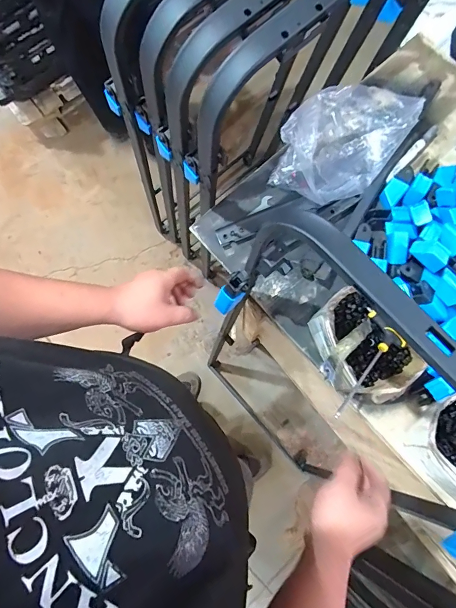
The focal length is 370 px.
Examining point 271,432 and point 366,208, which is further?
point 271,432

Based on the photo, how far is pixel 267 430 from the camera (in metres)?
1.356

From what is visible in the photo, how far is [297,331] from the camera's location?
659mm

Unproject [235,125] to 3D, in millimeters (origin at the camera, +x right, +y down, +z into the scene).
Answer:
(33, -757, 1585)

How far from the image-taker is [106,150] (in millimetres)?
1604

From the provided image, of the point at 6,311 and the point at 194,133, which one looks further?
the point at 194,133

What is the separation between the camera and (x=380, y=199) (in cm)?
68.4

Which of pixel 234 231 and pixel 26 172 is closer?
pixel 234 231

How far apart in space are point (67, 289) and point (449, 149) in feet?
2.449

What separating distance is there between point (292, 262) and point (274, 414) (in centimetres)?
84.1

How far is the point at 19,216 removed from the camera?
5.022ft

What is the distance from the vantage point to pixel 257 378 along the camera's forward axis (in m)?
1.393

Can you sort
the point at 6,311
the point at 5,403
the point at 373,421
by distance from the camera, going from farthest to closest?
the point at 373,421 > the point at 6,311 > the point at 5,403

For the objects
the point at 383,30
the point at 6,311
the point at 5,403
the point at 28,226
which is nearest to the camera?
the point at 5,403

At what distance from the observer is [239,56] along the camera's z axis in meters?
0.392

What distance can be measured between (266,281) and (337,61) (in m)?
0.601

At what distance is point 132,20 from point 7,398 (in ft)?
1.515

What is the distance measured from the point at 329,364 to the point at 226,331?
1.323 feet

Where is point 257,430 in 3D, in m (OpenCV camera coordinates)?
(0.105, 0.446, 1.320)

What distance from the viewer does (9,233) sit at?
151.4 centimetres

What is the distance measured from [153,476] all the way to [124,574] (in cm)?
7.1

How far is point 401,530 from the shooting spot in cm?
135.9

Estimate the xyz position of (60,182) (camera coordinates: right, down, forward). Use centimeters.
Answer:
(-67.8, -49.4, 151.4)
